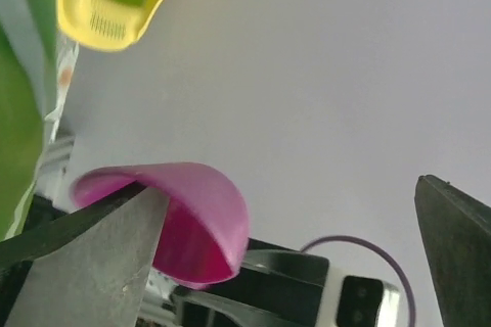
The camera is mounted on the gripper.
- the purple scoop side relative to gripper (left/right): Left
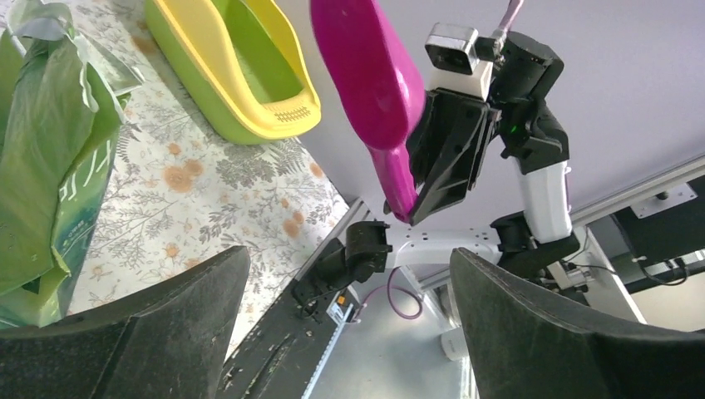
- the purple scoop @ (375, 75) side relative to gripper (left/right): Right
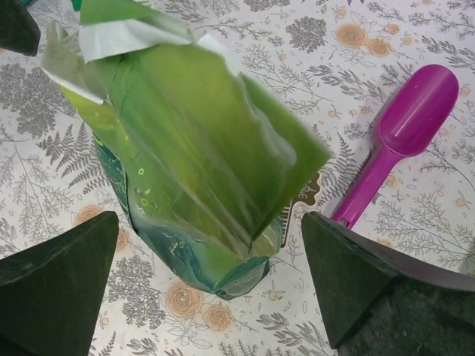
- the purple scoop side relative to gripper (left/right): Right
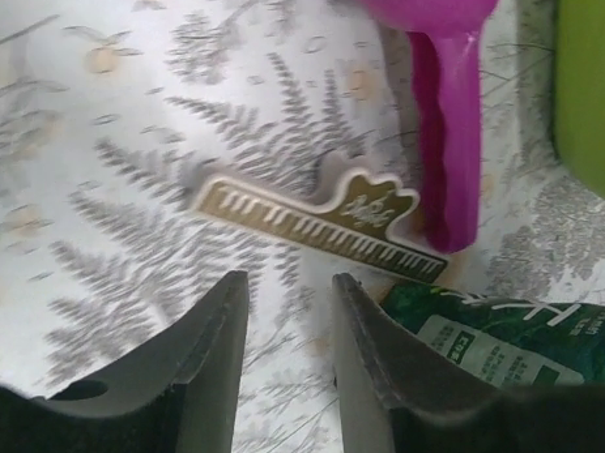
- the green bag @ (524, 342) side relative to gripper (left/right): Right
